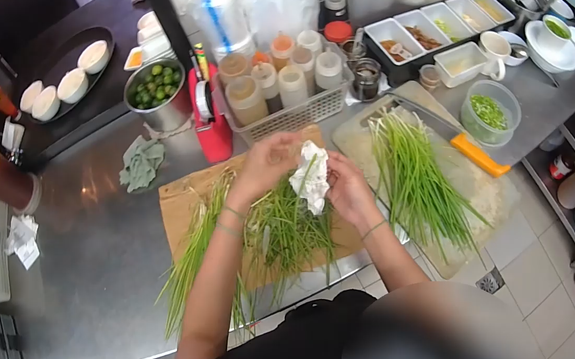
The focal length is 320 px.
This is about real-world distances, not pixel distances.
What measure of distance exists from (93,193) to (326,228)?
0.585m

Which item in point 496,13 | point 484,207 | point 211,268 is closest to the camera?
point 211,268

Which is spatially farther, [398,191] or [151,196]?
[151,196]

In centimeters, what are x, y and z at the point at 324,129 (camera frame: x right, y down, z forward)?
(8.0, -10.8, 68.2)

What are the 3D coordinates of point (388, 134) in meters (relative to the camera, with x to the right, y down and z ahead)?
(0.205, -0.090, 0.625)

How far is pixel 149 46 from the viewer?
2.316ft

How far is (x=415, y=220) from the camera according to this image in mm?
572

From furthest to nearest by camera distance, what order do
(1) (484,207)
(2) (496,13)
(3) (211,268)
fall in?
(2) (496,13), (1) (484,207), (3) (211,268)

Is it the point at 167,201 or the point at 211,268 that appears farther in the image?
the point at 167,201

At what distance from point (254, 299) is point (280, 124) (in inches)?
13.61

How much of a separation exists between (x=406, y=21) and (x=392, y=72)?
0.649 feet

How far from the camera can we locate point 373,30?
2.278ft

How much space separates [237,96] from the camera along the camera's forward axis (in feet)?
1.786

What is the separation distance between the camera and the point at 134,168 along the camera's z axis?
0.681 meters

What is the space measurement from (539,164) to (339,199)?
1.401 metres

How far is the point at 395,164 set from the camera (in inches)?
23.55

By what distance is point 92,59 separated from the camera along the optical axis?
771 millimetres

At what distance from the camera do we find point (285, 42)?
23.49 inches

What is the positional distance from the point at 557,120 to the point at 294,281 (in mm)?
776

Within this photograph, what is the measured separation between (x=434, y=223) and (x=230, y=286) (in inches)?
15.15

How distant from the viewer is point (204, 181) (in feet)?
2.218

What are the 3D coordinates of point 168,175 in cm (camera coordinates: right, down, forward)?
(-27.3, -0.3, 70.4)
